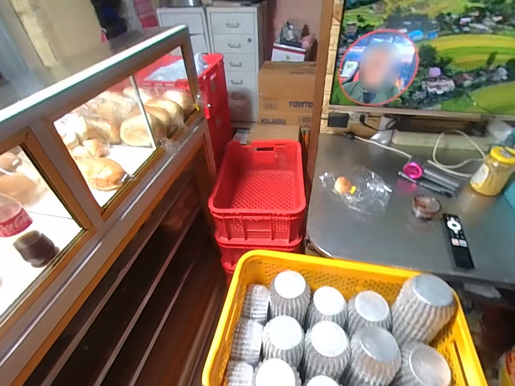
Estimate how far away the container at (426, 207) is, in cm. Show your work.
Edges: (412, 207), (441, 207)
True size: about 8.5 cm
Size in pixels = 441 - 412 = 29 px
Focal length: about 280 px
Distance = focal length * true size / size in pixels = 280 * 8.5 / 29 = 82.1 cm
